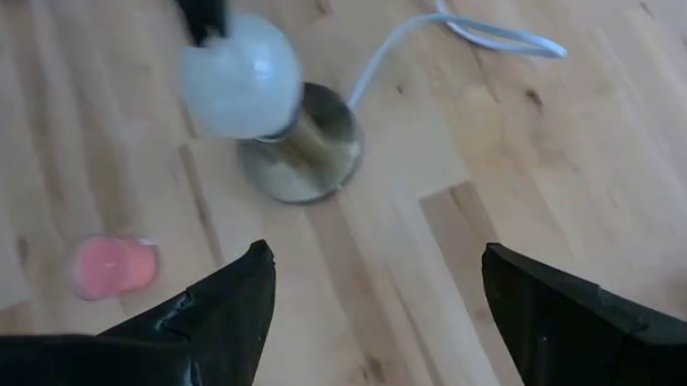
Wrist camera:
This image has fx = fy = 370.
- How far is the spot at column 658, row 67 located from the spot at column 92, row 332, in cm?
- 50.3 cm.
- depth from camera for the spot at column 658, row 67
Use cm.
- 27.3 cm.
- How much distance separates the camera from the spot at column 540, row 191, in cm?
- 27.4 cm.
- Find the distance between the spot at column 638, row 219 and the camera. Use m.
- 0.261 m.
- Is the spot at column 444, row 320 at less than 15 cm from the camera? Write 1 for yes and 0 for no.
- 0
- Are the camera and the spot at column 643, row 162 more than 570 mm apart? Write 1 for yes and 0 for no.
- 0
